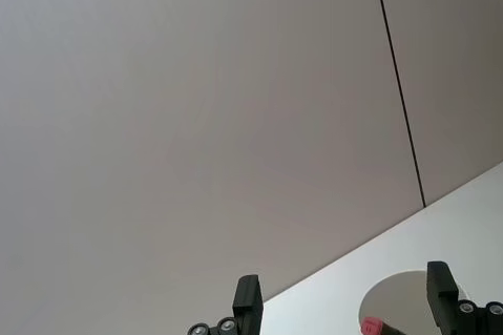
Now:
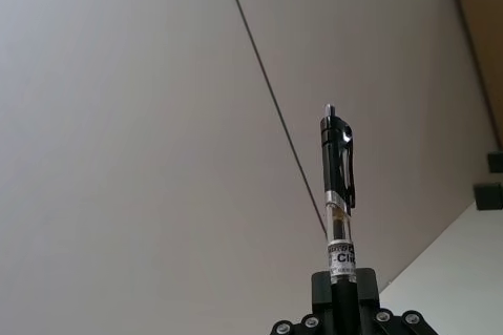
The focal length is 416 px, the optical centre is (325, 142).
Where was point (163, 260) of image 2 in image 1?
[226, 147]
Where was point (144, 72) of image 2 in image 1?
out of view
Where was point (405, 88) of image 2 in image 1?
out of view
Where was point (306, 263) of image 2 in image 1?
[366, 169]
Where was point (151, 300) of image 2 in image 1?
[213, 182]
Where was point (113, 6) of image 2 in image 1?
out of view
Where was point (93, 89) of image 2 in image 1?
out of view
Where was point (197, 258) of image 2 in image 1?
[259, 149]
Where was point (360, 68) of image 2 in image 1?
out of view
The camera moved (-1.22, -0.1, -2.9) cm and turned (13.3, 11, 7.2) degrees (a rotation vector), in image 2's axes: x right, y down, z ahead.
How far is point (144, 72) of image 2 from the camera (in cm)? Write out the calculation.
Match in image 1: out of view, so can't triangulate
Depth: about 45.2 cm
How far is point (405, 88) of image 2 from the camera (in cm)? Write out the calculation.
Match in image 1: out of view, so can't triangulate
Depth: about 73.7 cm
